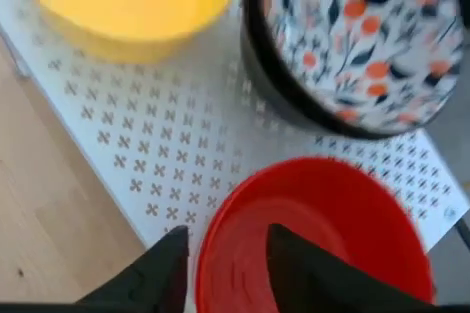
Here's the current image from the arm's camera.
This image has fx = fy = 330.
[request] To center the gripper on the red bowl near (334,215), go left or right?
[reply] Right
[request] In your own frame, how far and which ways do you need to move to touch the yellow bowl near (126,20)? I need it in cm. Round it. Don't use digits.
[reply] Left: four centimetres; up: seven centimetres; forward: six centimetres
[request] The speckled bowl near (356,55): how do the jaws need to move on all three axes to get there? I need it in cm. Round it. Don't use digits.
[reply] Right: nine centimetres; up: six centimetres; forward: twelve centimetres
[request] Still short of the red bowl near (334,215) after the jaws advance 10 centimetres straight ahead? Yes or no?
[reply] No
